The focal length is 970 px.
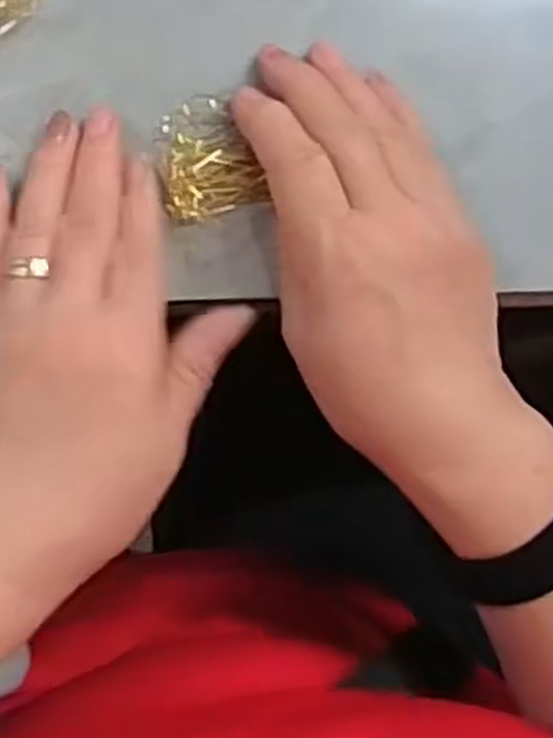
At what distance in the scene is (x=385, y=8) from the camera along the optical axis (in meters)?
0.365

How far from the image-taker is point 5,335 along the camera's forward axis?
31.5cm

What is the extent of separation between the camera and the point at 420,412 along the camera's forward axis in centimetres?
32.4

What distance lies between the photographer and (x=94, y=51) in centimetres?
34.7

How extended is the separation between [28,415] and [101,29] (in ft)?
0.480

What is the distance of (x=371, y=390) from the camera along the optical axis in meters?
0.326

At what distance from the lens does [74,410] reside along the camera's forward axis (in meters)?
0.306

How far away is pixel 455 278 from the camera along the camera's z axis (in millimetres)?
328

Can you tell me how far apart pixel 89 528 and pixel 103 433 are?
1.19 inches

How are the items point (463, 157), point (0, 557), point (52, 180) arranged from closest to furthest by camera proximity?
point (0, 557), point (52, 180), point (463, 157)

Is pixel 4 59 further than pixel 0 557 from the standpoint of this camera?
Yes

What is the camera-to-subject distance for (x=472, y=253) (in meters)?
0.337

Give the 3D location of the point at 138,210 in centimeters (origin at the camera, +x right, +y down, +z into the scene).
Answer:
(-4.8, -5.5, 33.4)

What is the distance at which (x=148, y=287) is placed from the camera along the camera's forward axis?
32.6 cm

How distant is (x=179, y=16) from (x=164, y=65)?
0.064 feet

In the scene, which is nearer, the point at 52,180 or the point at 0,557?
the point at 0,557

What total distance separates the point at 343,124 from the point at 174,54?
70 millimetres

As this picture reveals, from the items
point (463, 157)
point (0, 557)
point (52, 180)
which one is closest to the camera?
point (0, 557)

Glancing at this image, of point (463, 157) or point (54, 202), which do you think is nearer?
point (54, 202)

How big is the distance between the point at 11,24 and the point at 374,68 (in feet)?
0.443

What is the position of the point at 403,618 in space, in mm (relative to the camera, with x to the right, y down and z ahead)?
(59, 116, 466)

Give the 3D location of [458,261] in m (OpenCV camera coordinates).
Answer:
(0.061, -0.037, 0.331)

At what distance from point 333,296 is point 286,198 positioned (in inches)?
1.46
